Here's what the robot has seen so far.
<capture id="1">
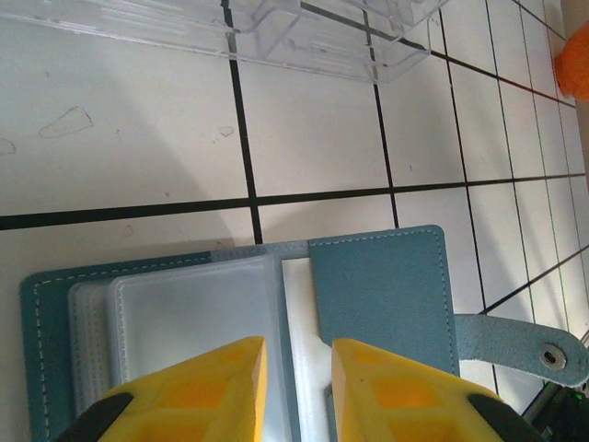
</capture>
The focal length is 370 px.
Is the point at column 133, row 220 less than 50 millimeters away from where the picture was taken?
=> No.
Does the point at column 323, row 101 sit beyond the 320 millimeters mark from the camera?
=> No.
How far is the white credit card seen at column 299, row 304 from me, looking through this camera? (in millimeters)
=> 149 millimeters.
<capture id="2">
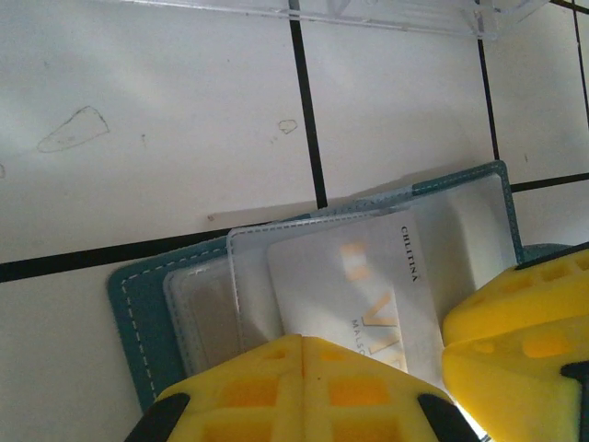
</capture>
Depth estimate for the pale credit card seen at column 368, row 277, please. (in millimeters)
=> 111 millimeters.
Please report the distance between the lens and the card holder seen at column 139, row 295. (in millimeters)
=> 85 millimeters.
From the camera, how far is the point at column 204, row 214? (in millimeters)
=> 97 millimeters.
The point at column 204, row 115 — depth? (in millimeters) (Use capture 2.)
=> 98 millimeters.
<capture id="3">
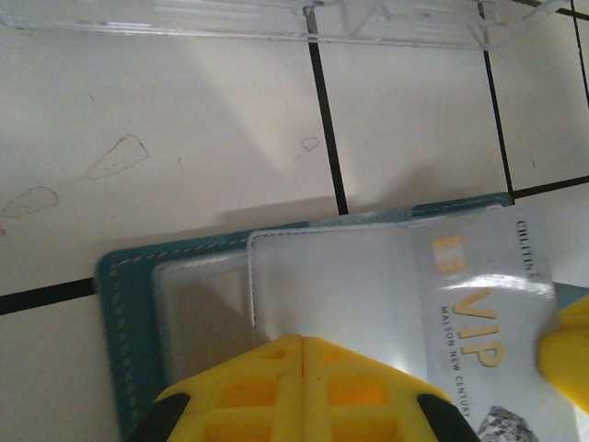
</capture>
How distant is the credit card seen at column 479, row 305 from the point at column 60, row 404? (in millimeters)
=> 117 millimeters.
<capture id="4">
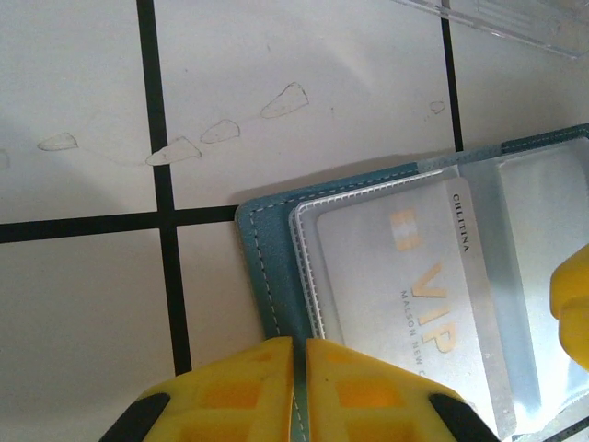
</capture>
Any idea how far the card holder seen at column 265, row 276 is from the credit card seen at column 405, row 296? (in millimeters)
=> 41 millimeters.
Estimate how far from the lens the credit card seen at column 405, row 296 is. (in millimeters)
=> 104 millimeters.
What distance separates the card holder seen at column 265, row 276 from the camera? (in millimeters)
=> 93 millimeters.
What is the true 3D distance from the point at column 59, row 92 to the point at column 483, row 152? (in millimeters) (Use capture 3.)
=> 160 millimeters.
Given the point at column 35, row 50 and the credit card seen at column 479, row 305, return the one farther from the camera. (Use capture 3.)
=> The credit card seen at column 479, row 305.
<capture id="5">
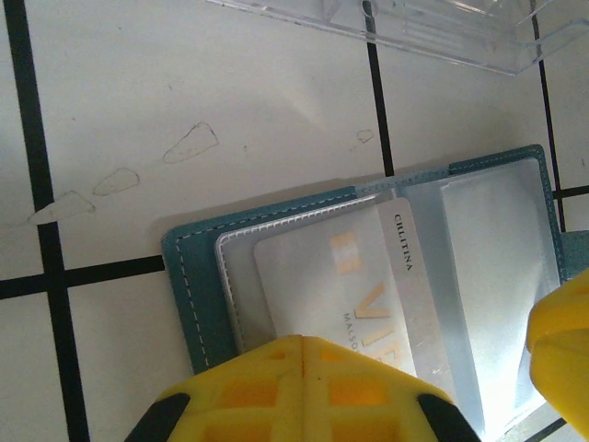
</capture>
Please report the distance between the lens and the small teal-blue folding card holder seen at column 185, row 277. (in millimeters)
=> 92 millimeters.
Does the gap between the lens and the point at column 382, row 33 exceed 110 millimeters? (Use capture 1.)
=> Yes.
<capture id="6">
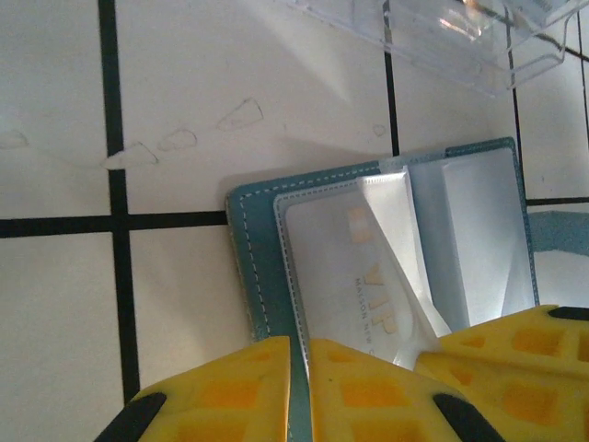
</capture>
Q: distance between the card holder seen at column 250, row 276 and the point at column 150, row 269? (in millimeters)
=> 27 millimeters.
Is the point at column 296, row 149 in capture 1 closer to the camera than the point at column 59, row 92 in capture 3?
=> No.
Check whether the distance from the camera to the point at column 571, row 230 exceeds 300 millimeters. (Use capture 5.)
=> No.
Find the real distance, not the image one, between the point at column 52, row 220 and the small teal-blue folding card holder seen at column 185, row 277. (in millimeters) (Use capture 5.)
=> 32 millimeters.
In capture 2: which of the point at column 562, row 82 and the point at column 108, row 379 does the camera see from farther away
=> The point at column 562, row 82.
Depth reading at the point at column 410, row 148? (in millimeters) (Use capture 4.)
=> 118 millimeters.
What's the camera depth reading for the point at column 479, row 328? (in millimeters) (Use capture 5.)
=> 129 millimeters.
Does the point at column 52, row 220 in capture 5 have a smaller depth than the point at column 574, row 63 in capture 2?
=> Yes.
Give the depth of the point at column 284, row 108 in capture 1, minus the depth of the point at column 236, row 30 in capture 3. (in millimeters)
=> 63 millimeters.
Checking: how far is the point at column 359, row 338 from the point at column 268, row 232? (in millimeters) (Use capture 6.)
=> 46 millimeters.
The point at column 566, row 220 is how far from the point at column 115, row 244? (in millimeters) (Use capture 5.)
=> 190 millimeters.
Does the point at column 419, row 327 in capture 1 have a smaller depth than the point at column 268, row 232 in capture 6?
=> No.
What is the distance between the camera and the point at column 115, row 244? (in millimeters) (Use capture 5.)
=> 86 millimeters.
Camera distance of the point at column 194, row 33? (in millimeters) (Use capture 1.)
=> 144 millimeters.
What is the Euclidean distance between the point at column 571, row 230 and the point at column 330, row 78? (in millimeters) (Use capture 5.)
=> 142 millimeters.
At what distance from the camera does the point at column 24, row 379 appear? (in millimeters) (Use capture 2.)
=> 75 millimeters.
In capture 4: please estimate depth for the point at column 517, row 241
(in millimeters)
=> 126 millimeters.
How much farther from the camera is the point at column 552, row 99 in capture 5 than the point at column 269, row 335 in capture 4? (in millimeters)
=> 76 millimeters.
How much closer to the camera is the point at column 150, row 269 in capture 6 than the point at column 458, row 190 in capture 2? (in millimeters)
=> 52 millimeters.
